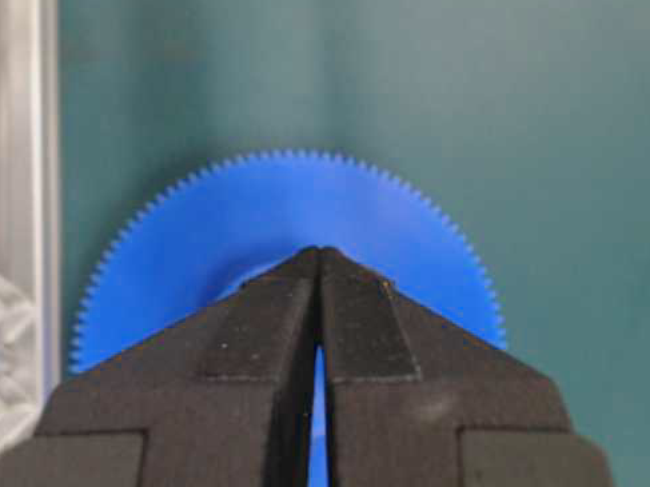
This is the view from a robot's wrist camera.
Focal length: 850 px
<question>Need depth of the spot at pixel x=578, y=24 from the camera.</question>
<answer>35 centimeters.</answer>
<question>Taking 20 centimeters as the threshold, is the gear at x=198, y=224 beyond it from the camera?</question>
<answer>Yes.</answer>
<question>I want to know how far the spot at pixel x=291, y=3 is from the camera.</question>
<answer>35 centimeters.</answer>
<question>Looking at this photo, what's the depth of the spot at pixel x=75, y=0?</question>
<answer>35 centimeters.</answer>
